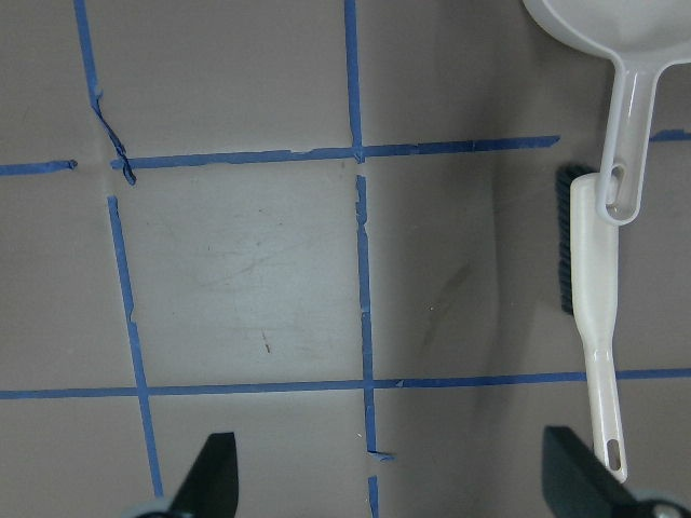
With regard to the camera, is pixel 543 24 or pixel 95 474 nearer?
pixel 543 24

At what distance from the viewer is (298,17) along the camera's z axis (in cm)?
43.2

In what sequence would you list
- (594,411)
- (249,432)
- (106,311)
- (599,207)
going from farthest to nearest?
(249,432) → (106,311) → (594,411) → (599,207)

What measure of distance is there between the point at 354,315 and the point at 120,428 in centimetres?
29.3

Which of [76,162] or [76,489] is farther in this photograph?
[76,489]

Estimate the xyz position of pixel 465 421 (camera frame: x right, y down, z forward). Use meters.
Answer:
(0.121, 0.176, 0.546)

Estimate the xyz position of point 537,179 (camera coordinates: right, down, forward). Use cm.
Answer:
(16.9, -7.3, 46.7)

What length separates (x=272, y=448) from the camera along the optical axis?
559 mm

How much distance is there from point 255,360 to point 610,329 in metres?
0.345

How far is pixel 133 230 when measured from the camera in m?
0.492

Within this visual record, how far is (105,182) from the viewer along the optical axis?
47.8 centimetres

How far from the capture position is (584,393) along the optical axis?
0.534 meters

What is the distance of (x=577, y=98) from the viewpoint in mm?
443

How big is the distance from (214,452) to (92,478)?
566mm

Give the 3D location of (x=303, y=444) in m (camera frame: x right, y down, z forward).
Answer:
(-0.055, 0.205, 0.557)

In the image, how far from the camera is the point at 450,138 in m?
0.458

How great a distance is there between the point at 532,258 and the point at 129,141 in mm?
398

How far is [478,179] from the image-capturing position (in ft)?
1.537

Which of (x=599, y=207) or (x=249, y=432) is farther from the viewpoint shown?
(x=249, y=432)

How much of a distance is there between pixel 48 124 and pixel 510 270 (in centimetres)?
45.6

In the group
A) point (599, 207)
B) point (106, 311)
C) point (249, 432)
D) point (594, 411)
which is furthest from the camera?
point (249, 432)

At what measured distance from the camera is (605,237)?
428 mm

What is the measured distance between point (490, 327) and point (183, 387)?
0.330 meters
